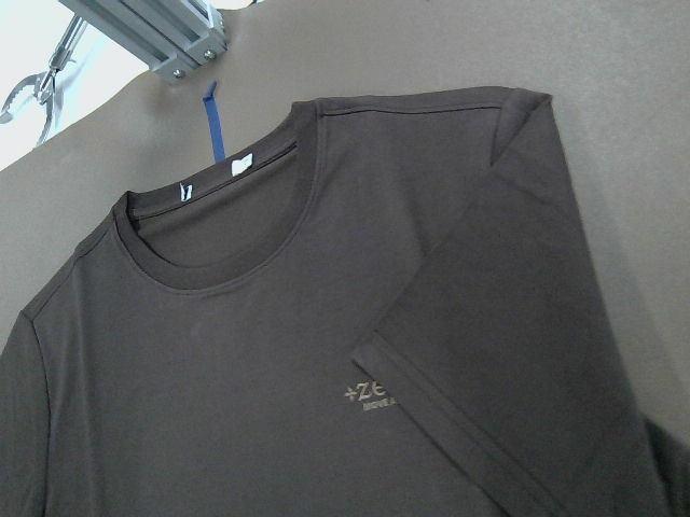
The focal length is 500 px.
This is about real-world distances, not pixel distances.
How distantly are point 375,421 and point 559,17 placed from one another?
10.44 inches

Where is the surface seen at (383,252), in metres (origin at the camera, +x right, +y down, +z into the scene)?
(0.023, -0.003, 0.313)

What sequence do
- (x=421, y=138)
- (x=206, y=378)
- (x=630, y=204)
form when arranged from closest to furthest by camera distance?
1. (x=630, y=204)
2. (x=421, y=138)
3. (x=206, y=378)

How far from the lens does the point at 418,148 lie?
12.55 inches

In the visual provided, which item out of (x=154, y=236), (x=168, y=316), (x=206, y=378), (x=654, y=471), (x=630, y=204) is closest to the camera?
(x=654, y=471)

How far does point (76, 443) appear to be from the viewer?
387mm

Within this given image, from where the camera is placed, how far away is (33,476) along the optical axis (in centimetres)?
39.9

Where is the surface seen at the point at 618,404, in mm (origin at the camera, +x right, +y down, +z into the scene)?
(131, 71, 240)

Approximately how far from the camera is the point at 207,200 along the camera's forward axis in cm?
38.4

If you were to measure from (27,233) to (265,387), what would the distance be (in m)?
0.31

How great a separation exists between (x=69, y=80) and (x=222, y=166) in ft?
1.44

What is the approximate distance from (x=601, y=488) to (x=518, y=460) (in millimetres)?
38

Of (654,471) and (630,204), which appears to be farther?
(630,204)

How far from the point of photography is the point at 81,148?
468mm

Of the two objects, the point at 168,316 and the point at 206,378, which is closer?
the point at 206,378

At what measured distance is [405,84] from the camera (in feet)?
1.10

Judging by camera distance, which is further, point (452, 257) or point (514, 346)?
point (452, 257)

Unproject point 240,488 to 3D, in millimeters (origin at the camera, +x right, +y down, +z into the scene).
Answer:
(-67, 148, 319)

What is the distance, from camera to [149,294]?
38.9 centimetres

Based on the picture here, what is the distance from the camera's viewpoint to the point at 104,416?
1.249 ft

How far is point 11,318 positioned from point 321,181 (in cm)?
33.1

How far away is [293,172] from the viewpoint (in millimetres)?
357

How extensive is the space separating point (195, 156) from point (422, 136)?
0.19 metres
